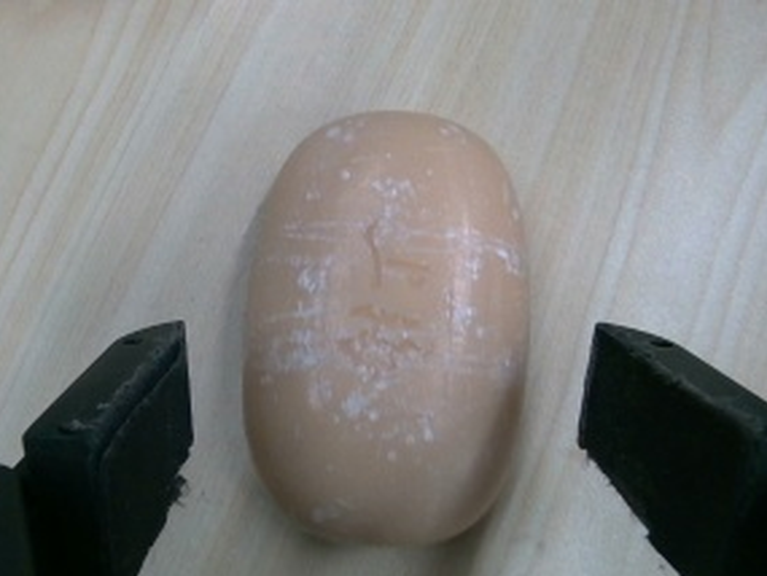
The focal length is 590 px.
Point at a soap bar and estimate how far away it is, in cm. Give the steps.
Position in the image: (386, 302)
Opposite edges: (377, 542), (395, 115)
Apparent size = sqrt((395 - 377)^2 + (542 - 115)^2) = 427 px
Physical size: about 8.9 cm
Distance = focal length * physical size / apparent size = 590 * 8.9 / 427 = 12.3 cm
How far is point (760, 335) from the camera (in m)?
0.14
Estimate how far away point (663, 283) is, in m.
0.14
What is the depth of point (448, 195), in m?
0.12
